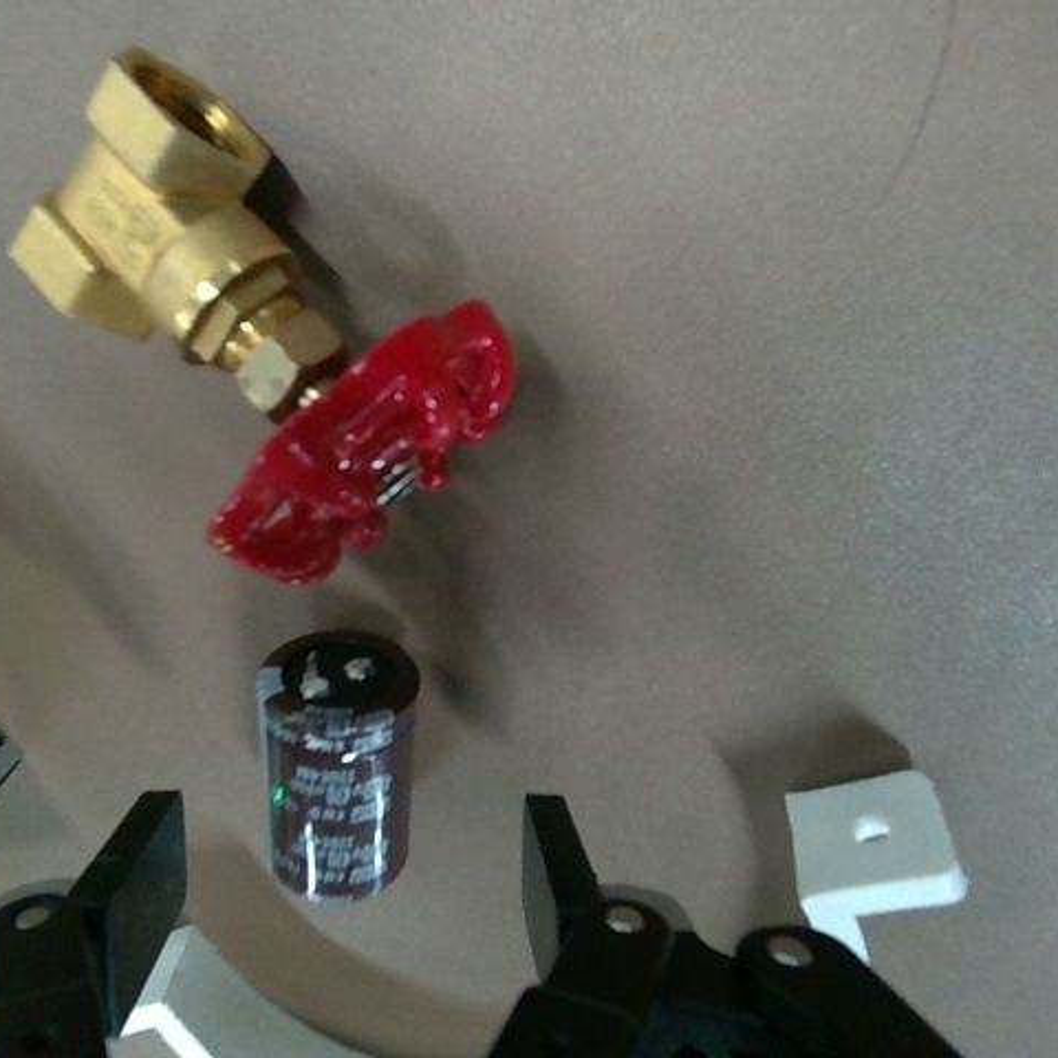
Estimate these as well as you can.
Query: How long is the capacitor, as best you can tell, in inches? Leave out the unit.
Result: 2.1
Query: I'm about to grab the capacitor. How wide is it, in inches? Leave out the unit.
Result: 1.1
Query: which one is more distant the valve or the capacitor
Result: capacitor
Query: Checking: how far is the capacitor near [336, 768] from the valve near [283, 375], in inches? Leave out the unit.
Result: 2.8
